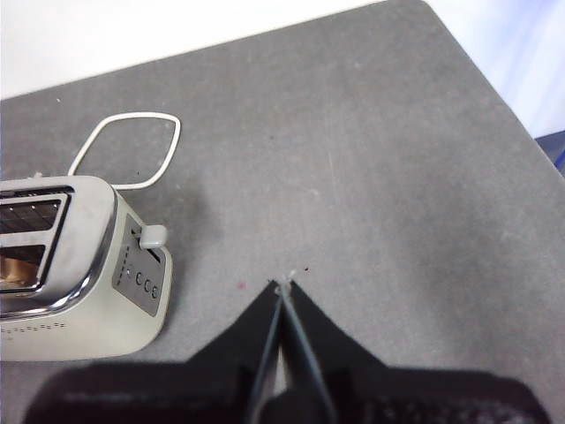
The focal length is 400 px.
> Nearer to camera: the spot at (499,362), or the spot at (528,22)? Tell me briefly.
Closer: the spot at (499,362)
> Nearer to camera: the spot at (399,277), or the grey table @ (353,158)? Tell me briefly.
Closer: the spot at (399,277)
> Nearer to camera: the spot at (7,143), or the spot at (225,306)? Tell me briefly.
Closer: the spot at (225,306)
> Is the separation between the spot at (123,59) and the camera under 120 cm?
yes
